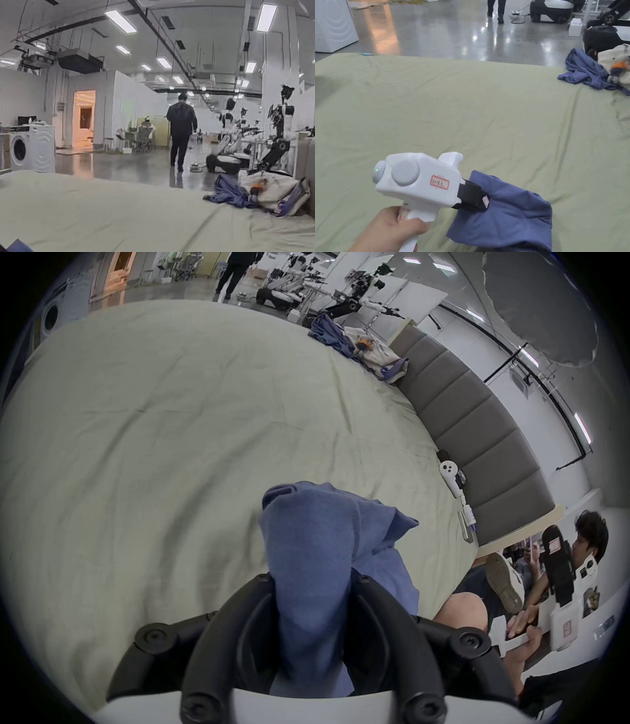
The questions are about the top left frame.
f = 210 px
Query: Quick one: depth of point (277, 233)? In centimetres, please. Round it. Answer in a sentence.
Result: Point (277, 233) has a depth from the camera of 54 cm.
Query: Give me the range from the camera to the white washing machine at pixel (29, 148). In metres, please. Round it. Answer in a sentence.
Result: The estimated depth of the white washing machine at pixel (29, 148) from the camera is 2.88 m.
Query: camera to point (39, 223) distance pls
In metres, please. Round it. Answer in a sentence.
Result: Along the camera's viewing axis, point (39, 223) is 0.58 m out.
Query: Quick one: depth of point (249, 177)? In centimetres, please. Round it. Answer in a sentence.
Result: Point (249, 177) is at a depth of 101 cm.
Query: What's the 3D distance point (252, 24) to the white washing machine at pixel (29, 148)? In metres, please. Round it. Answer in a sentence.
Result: The white washing machine at pixel (29, 148) lies at a distance from point (252, 24) of about 6.93 m.
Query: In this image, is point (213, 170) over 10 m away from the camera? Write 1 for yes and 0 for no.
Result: 0
